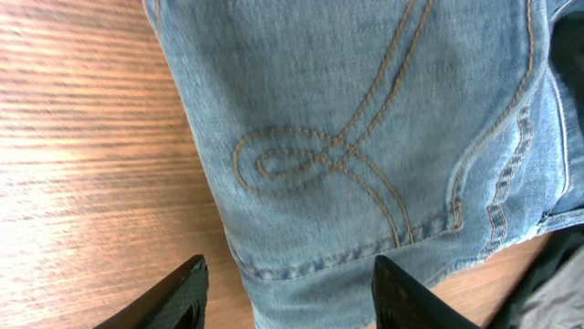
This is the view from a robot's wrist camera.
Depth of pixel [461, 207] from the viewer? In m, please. 0.177 m
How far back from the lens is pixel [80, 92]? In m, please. 0.097 m
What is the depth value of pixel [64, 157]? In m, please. 0.103 m
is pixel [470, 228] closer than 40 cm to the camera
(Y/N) Y
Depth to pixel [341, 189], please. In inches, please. 5.5 in
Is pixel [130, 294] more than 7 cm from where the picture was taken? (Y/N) Y
